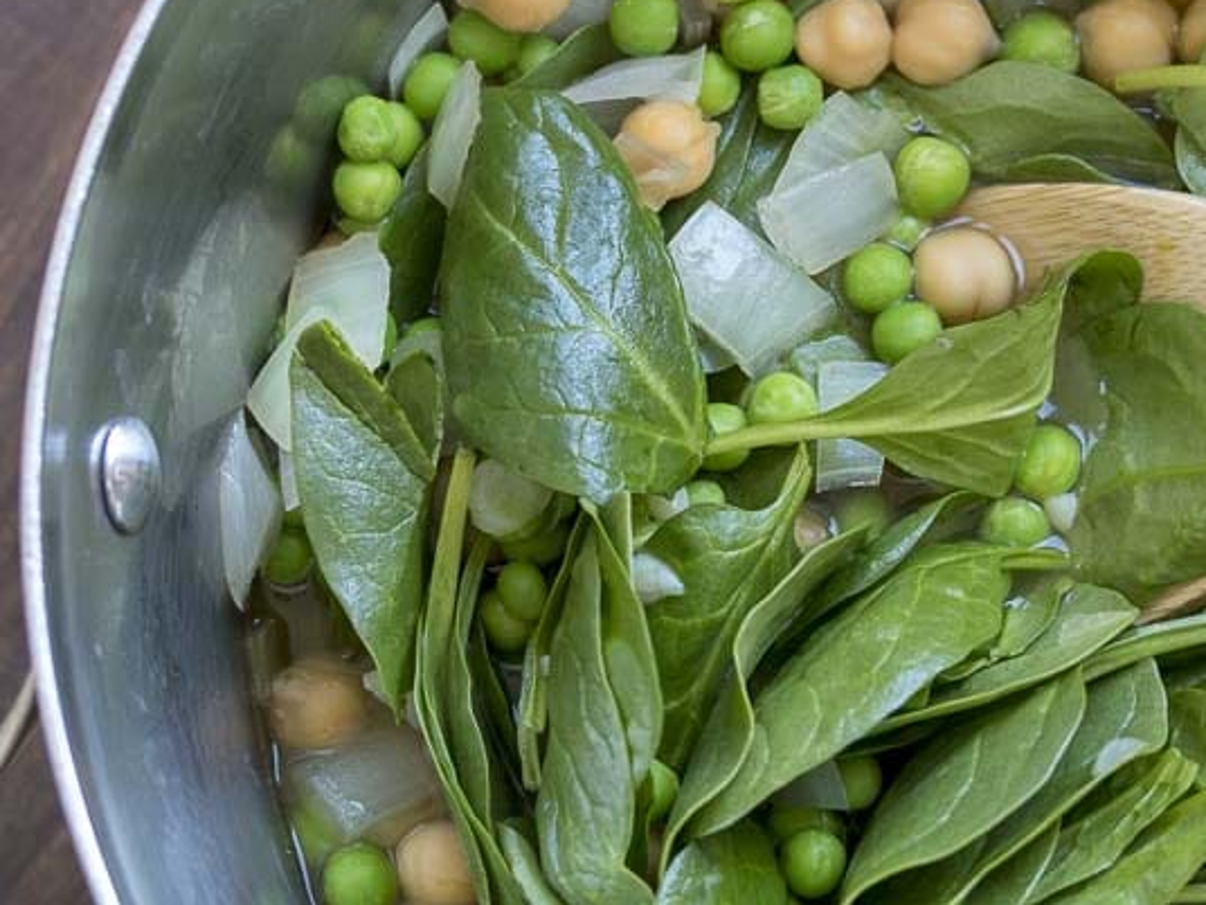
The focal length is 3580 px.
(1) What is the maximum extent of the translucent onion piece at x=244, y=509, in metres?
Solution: 0.023 metres
